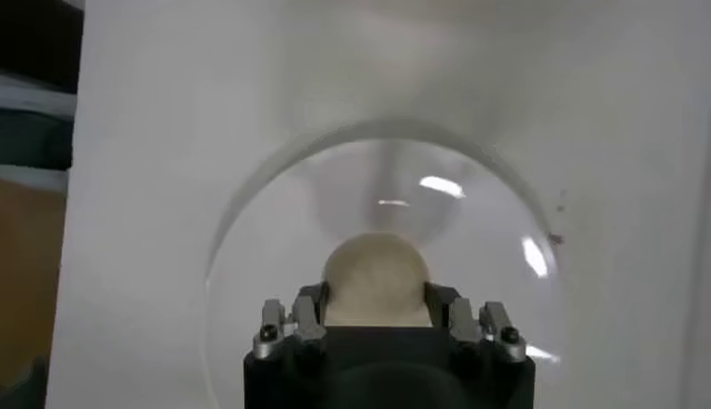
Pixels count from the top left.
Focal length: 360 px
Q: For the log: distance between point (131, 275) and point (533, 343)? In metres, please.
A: Approx. 0.382 m
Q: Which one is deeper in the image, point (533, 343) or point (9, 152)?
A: Point (9, 152)
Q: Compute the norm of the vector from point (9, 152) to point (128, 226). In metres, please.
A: Approx. 0.656 m
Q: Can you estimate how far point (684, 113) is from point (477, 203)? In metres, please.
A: Approx. 0.236 m
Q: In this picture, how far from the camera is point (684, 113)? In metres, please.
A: Approx. 0.364 m
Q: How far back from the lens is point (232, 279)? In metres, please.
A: Approx. 0.323 m
